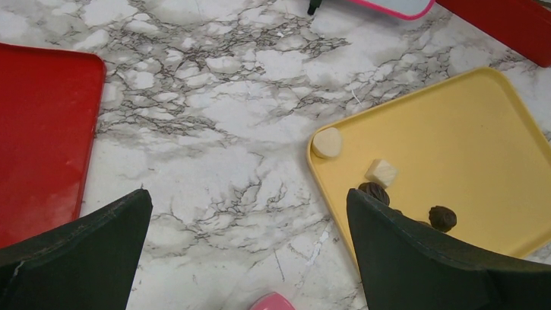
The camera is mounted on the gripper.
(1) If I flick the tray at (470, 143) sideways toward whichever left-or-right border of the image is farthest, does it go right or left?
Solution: left
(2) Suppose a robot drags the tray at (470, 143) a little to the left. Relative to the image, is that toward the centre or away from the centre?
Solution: toward the centre
